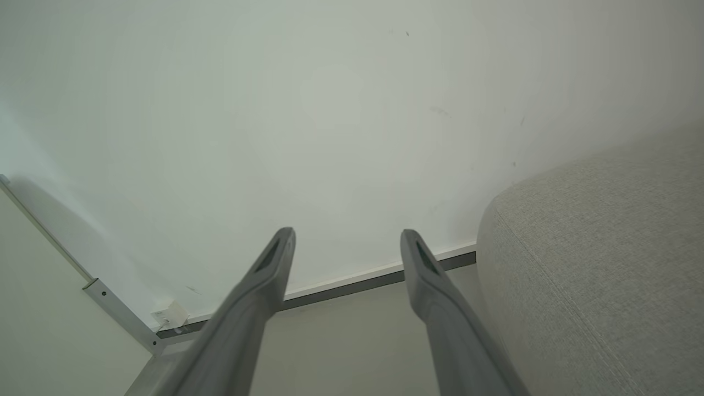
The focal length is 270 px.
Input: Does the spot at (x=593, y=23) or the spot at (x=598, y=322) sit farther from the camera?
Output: the spot at (x=593, y=23)
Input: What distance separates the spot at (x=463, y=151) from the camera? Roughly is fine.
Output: ~61 cm
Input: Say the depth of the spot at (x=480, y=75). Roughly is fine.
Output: ~53 cm
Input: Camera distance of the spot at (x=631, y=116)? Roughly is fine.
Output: ~53 cm
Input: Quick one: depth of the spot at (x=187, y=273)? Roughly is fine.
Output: ~87 cm
